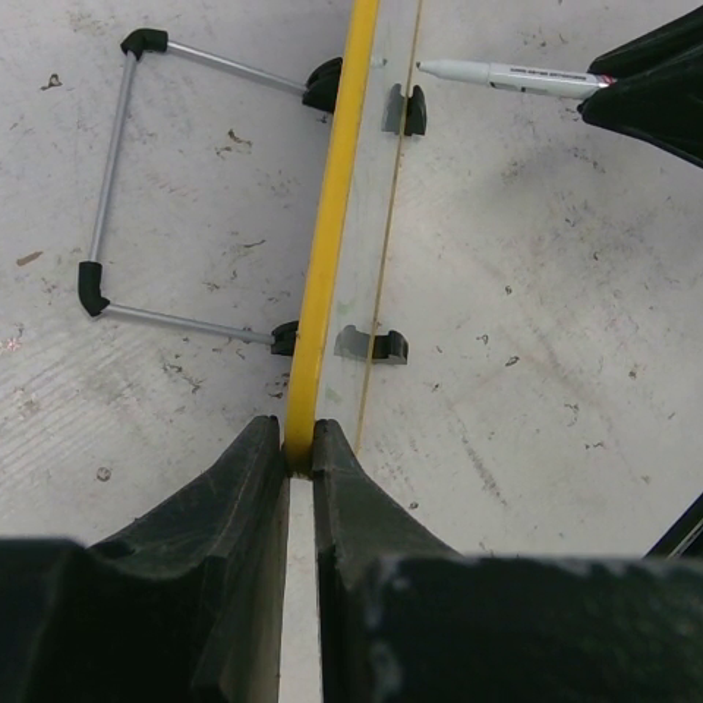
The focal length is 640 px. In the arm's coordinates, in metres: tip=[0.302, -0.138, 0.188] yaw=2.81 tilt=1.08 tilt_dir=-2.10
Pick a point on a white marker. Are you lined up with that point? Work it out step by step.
White marker: pixel (539, 81)
Where the gripper would land if it went straight down: (185, 445)
Offset right in the picture ≈ 0.120 m
Offset up in the picture ≈ 0.149 m
Picture right, in the arm's axes = (cos(yaw), sin(yaw)) = (cos(2.81), sin(2.81)) = (-0.946, 0.326)
Picture up, in the arm's axes = (-sin(yaw), cos(yaw)) = (-0.326, -0.946)
Move = offset right · picture right + offset up · picture up = 0.120 · (-0.946, 0.326) + 0.149 · (-0.326, -0.946) = (-0.162, -0.102) m
New position = tip + move = (0.302, -0.138) + (-0.162, -0.102) = (0.140, -0.240) m
Distance to move = √((-0.162)² + (-0.102)²) = 0.191 m
Lined up (within 0.02 m)? 0.191 ≥ 0.02, so no
